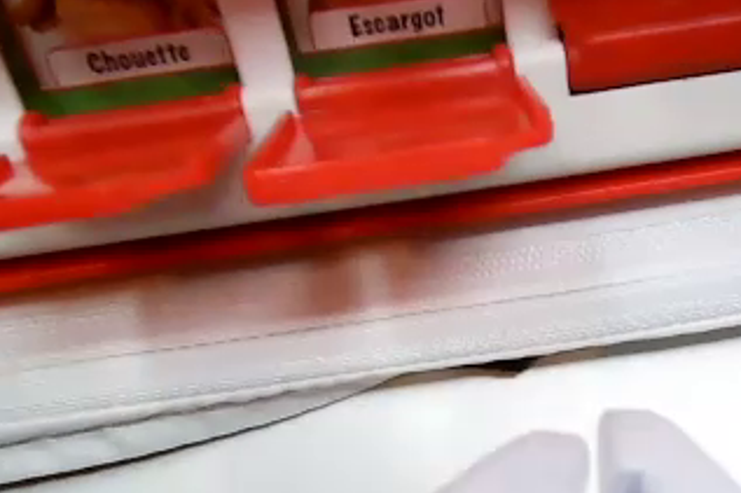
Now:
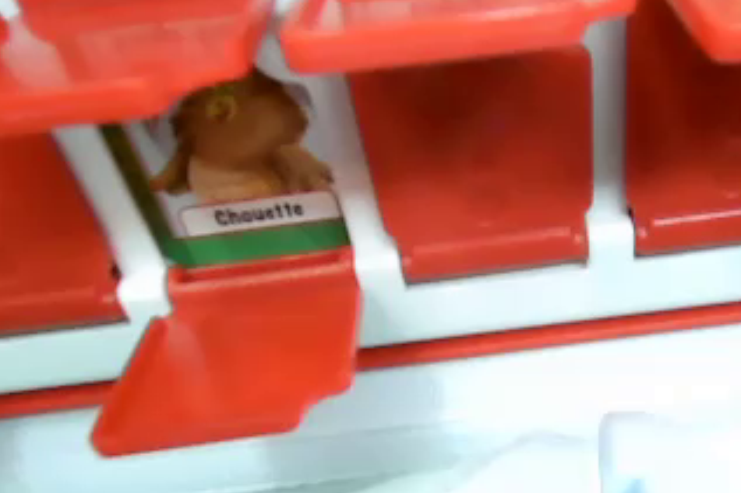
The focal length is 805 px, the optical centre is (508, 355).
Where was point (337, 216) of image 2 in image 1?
[226, 56]
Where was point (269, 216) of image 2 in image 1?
[151, 61]
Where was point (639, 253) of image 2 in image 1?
[575, 87]
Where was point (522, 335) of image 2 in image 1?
[450, 211]
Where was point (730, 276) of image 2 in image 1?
[682, 120]
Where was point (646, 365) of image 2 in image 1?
[596, 249]
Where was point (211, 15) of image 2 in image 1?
out of view
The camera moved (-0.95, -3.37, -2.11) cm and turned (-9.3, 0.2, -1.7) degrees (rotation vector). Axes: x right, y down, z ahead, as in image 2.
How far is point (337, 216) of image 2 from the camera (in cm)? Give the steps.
In image 1: (226, 56)
Lens distortion: small
Corrected for the turn = (226, 56) rotated by (9.3, -0.2, 1.7) degrees = (212, -114)
Shift in y = -114 − 216 = -330 px
Pixels from centre = -114 − 355 = -469 px
Depth = (focal length × move down − pixels from centre × move ahead) ÷ shift = (805 × (-3.37) − (-469) × (-2.11)) ÷ (-330) = (-2712.85 − 989.59) ÷ (-330) = -3702.44 ÷ (-330) = 11.2 cm
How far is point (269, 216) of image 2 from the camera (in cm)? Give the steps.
In image 1: (151, 61)
Lens distortion: small
Corrected for the turn = (151, 61) rotated by (9.3, -0.2, 1.7) degrees = (131, -110)
Shift in y = -110 − 216 = -326 px
Pixels from centre = -110 − 355 = -465 px
Depth = (focal length × move down − pixels from centre × move ahead) ÷ shift = (805 × (-3.37) − (-465) × (-2.11)) ÷ (-326) = (-2712.85 − 981.15) ÷ (-326) = -3694 ÷ (-326) = 11.3 cm
